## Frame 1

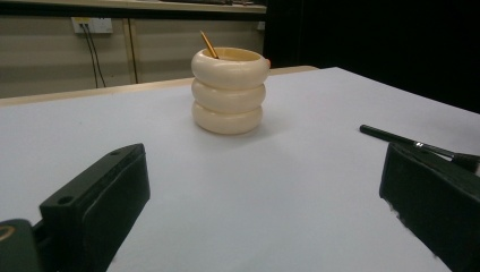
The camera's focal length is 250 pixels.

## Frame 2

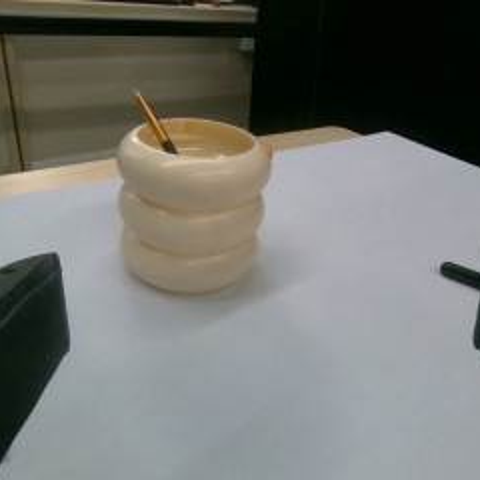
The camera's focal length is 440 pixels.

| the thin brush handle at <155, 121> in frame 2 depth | 11.7 inches |
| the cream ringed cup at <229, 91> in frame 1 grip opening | 3.8 inches |
